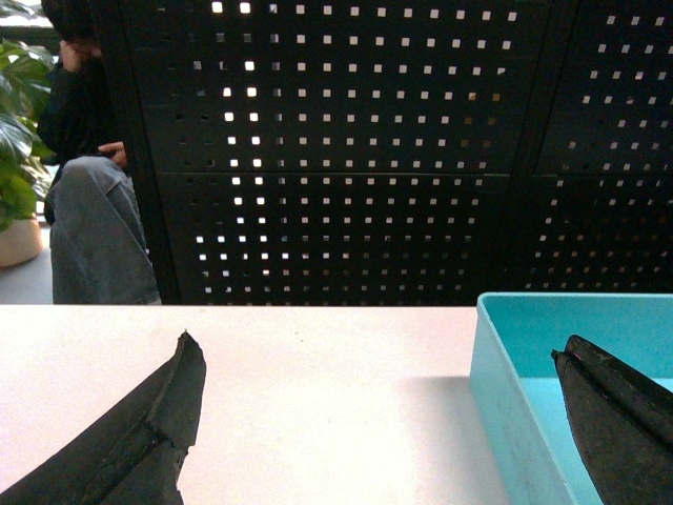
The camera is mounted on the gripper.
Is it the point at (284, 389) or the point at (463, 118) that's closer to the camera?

The point at (284, 389)

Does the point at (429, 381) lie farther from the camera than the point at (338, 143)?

No

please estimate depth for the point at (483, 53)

62.4 cm

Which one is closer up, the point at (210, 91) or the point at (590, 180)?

The point at (210, 91)

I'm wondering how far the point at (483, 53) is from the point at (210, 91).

40.4 cm

